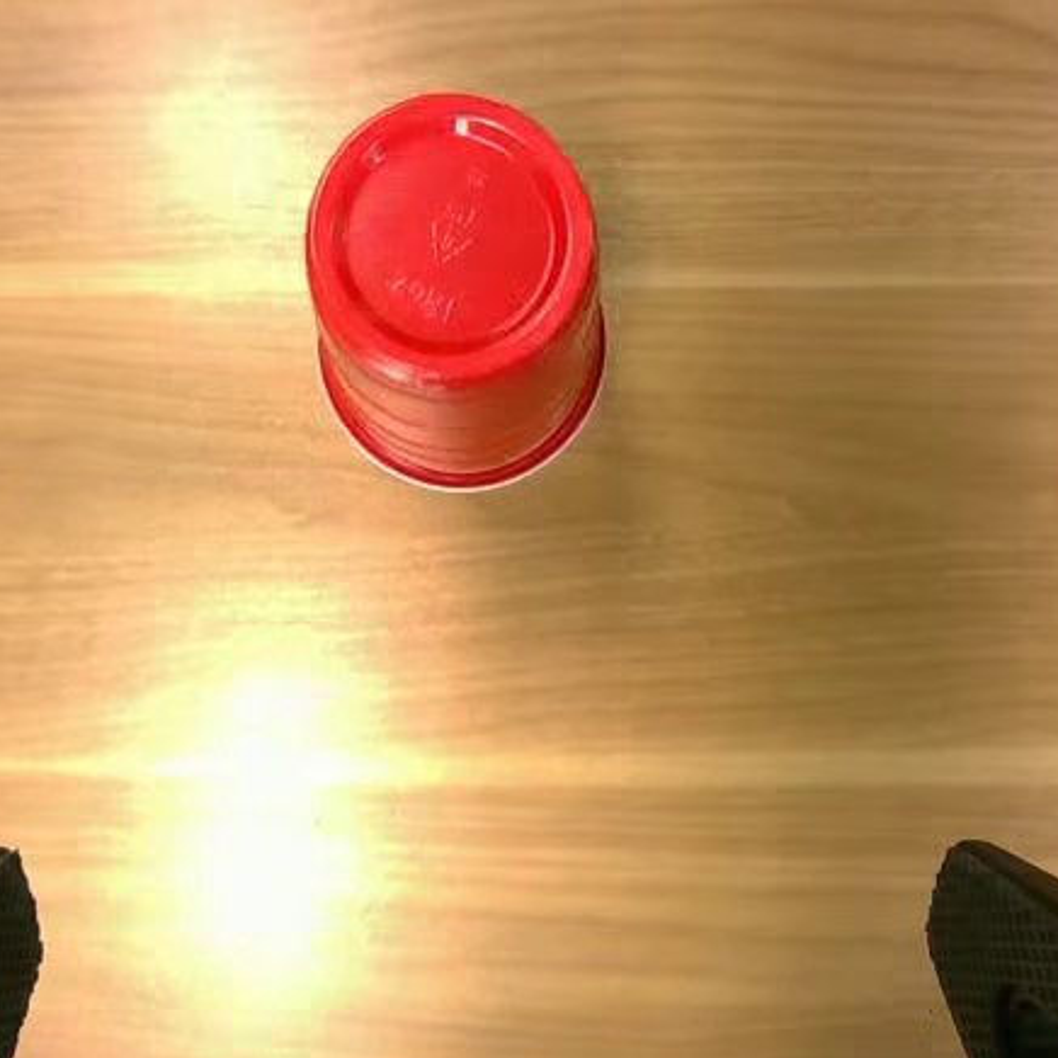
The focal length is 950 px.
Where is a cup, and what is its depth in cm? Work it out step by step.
Pixel: (452, 265)
Edge pixels: (315, 304), (595, 280)
Size in the image = √((595 - 315)² + (304 - 280)²) = 281 px
Physical size ≈ 6.0 cm
Depth = focal length × physical size / size in the image = 950 × 6.0 / 281 = 20.3 cm
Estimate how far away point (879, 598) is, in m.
0.32
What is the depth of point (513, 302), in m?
0.20
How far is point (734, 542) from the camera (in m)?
0.32
